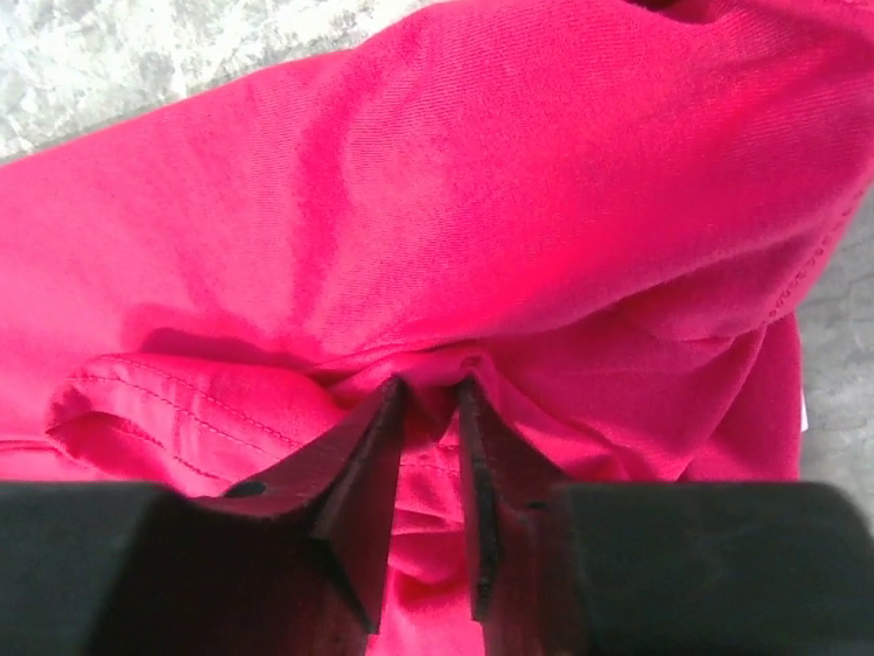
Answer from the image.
1. Sideways adjustment for the red cloth at (581,204) (centimeters)?
3.1 centimetres right
2. Please tell me the depth of the red cloth at (581,204) as seen from the camera. I need it in centimeters.
10.5 centimetres
